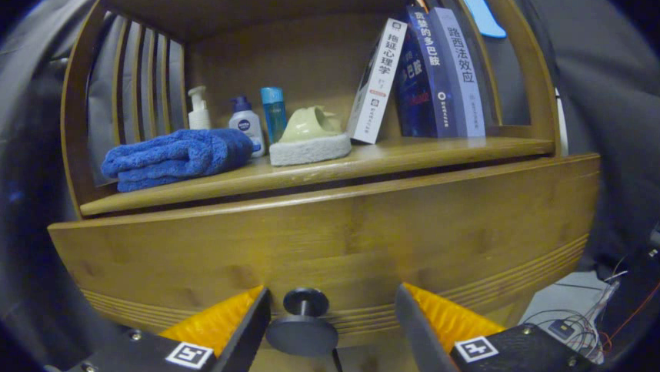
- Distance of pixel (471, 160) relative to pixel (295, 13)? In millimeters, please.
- Roughly 539 millimeters
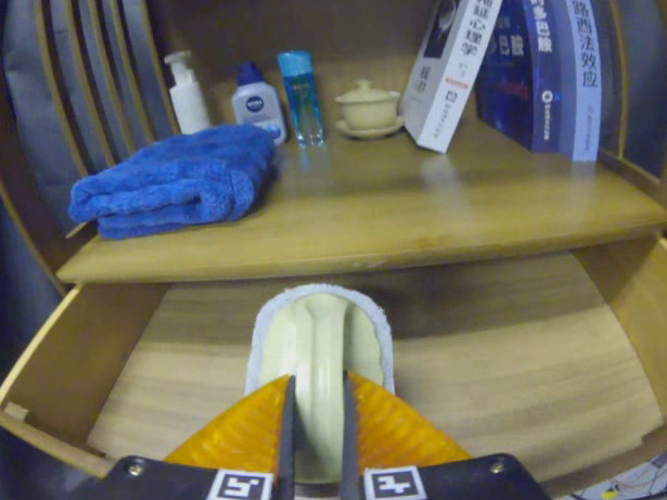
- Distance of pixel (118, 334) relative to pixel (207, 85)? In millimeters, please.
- Roughly 424 millimeters
